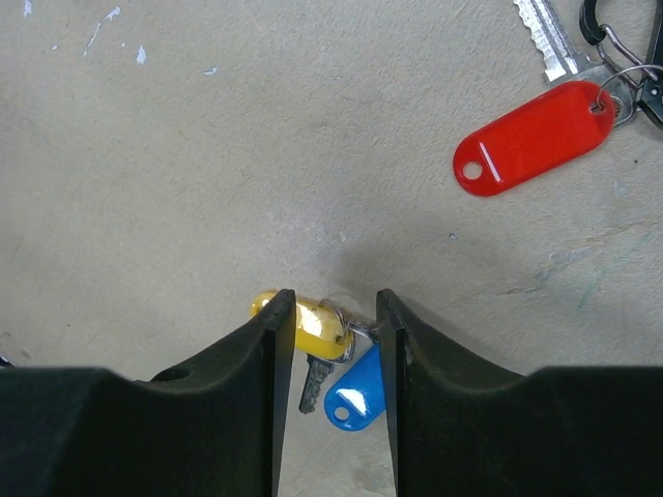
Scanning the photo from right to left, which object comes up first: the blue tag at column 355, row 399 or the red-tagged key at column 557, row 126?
the red-tagged key

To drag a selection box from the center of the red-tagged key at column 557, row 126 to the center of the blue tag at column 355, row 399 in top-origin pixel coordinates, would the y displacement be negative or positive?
positive

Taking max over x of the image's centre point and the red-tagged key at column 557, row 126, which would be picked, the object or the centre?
the object

